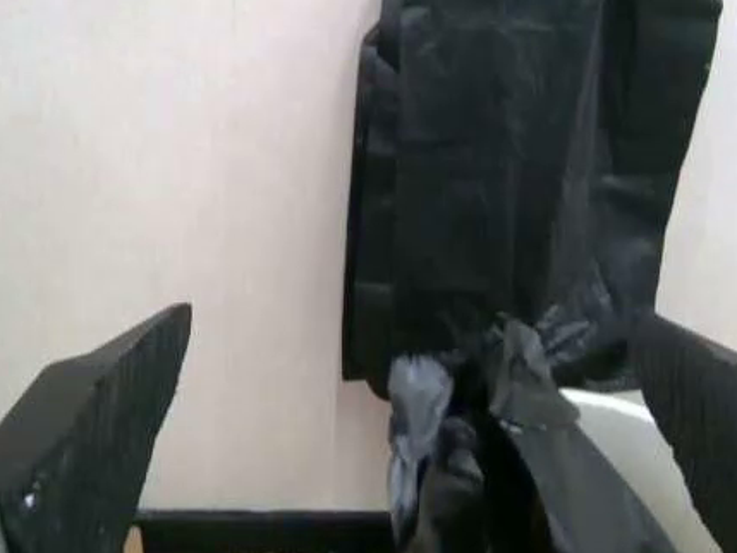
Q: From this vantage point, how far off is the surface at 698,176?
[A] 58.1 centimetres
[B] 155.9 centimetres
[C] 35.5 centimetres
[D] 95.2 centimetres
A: A
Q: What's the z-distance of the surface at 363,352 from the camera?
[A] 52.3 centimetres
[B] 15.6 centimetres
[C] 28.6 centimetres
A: A
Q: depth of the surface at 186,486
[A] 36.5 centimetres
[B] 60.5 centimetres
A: B
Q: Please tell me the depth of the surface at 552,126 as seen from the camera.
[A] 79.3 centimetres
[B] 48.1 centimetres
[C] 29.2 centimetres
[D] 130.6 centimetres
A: B
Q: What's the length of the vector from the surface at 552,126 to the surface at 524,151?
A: 2.9 centimetres
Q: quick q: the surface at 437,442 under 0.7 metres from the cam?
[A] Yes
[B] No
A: A
